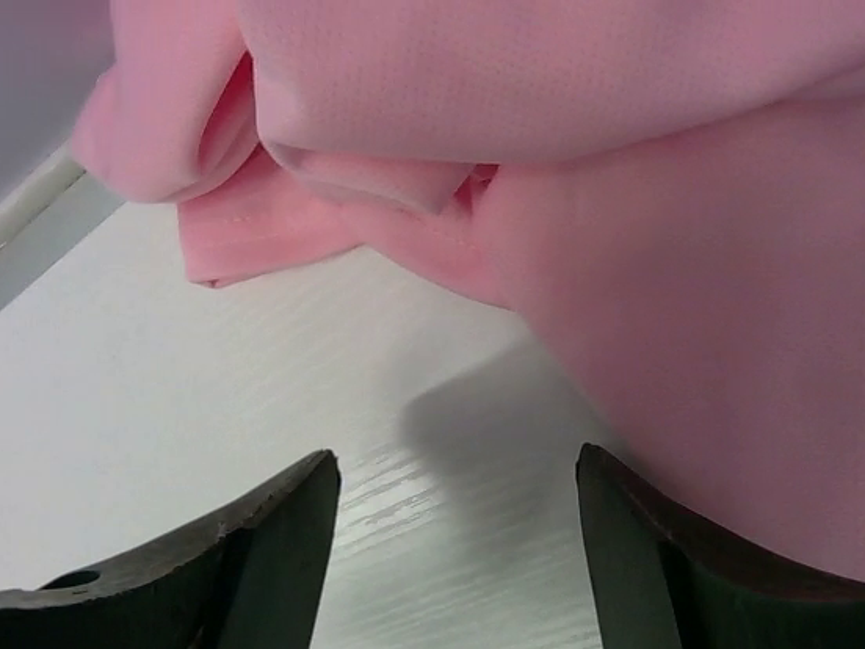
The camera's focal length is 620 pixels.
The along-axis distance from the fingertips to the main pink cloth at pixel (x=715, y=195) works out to 2.8 cm.
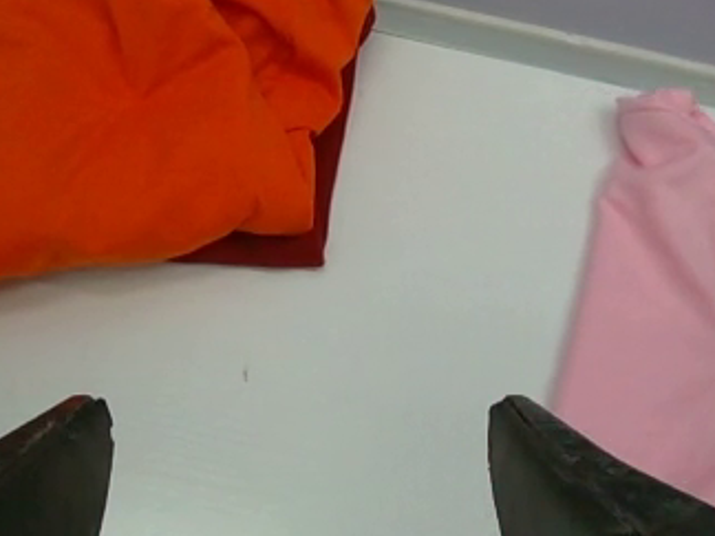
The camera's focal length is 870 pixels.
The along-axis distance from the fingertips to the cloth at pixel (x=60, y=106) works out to 27.1 cm.
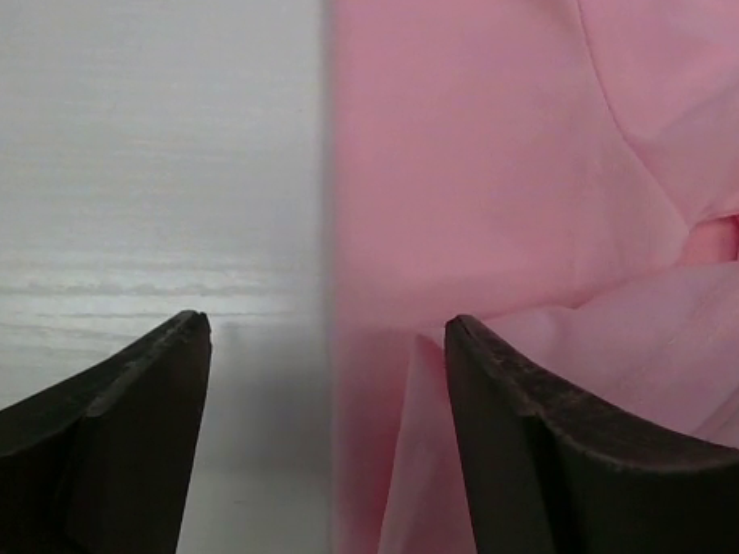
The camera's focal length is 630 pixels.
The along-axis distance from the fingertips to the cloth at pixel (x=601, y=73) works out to 8.9 cm.
